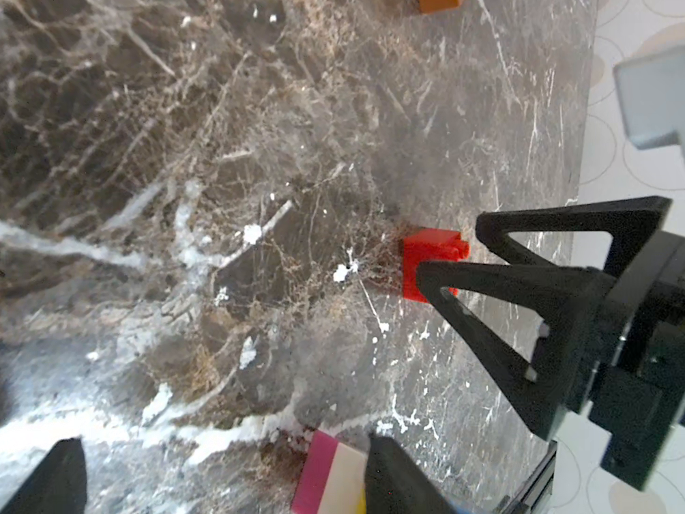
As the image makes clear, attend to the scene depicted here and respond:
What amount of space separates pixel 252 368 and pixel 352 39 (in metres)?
0.133

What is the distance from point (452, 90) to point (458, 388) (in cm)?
20.0

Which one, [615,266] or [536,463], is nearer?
[615,266]

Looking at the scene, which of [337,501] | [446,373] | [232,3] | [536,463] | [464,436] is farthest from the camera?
[536,463]

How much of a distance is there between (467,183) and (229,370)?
0.773ft

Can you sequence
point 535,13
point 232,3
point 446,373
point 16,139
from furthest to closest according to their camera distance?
point 535,13
point 446,373
point 232,3
point 16,139

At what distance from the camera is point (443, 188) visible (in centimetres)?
30.5

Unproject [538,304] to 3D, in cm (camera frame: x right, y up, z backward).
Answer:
(7.1, -1.5, -20.6)

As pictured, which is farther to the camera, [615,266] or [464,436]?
[464,436]

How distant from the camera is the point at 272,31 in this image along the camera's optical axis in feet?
0.494

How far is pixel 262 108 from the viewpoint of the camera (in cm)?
15.2

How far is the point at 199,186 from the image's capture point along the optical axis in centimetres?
13.2

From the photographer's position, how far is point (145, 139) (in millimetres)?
113

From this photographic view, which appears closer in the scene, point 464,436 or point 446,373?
point 446,373

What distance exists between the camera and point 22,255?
89 mm

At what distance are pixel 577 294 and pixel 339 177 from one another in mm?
93

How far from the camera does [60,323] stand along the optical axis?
0.327ft

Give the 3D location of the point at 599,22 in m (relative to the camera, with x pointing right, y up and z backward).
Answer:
(0.373, 0.337, -0.784)

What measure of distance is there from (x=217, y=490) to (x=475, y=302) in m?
0.273

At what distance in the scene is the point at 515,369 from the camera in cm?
22.8

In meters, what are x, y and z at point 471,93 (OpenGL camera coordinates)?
(0.081, 0.103, -0.327)

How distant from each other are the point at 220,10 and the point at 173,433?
0.122m

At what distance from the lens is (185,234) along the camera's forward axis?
130 mm
